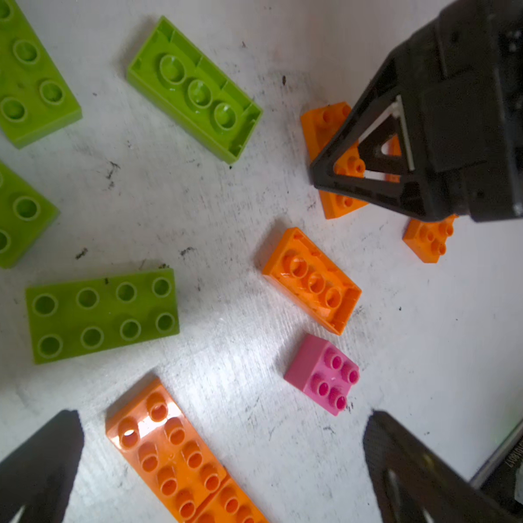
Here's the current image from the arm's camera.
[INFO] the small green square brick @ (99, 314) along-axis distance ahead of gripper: 4.4 centimeters
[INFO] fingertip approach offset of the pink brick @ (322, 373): 6.0 centimeters
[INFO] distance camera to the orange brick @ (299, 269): 17.2 centimeters
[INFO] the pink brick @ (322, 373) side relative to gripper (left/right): right
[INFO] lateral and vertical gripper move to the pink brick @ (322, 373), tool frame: right by 5.7 centimeters; down by 4.2 centimeters
